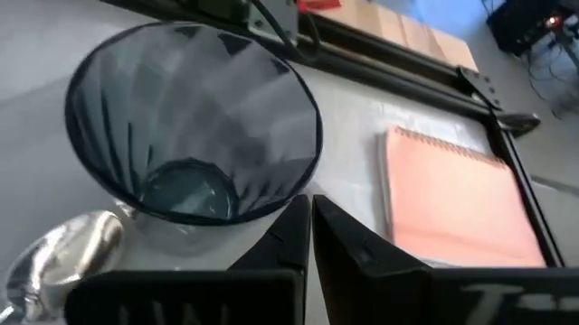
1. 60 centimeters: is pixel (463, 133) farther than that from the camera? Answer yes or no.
no
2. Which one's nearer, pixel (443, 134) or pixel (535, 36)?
pixel (443, 134)
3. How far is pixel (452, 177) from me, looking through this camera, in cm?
approx. 29.4 centimeters
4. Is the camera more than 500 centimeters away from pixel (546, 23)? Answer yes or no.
no
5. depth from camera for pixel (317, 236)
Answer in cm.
approx. 9.1 centimeters
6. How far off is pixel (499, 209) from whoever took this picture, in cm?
approx. 29.8 centimeters
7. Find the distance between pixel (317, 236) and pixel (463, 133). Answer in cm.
approx. 33.5 centimeters
